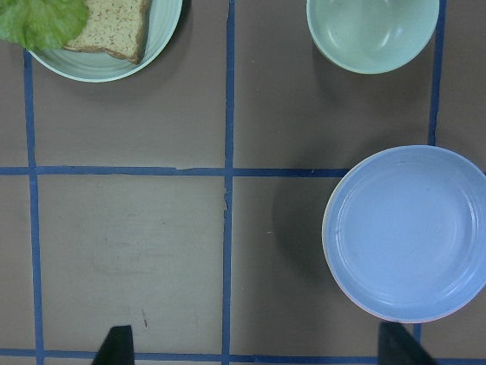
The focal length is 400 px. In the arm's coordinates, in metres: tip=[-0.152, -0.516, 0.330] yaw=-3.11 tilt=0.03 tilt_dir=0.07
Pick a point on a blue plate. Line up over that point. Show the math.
Blue plate: at (409, 229)
Where the gripper would land: (240, 205)
Gap right in the image ≈ 0.205 m
Gap up in the image ≈ -0.030 m
Image right, in the arm's axes = (cos(yaw), sin(yaw)) = (cos(-3.11), sin(-3.11)) = (-1.000, -0.032)
Image up, in the arm's axes = (-sin(yaw), cos(yaw)) = (0.032, -1.000)
Move = gap right * image right + gap up * image up = 0.205 * (-1.000, -0.032) + (-0.030) * (0.032, -1.000) = (-0.206, 0.023) m
Goal = tip + move = (-0.152, -0.516) + (-0.206, 0.023) = (-0.358, -0.493) m
Length of the move = sqrt((-0.206)^2 + 0.023^2) = 0.207 m
Lined up before the move (within 0.02 m)? 0.207 >= 0.02, so no
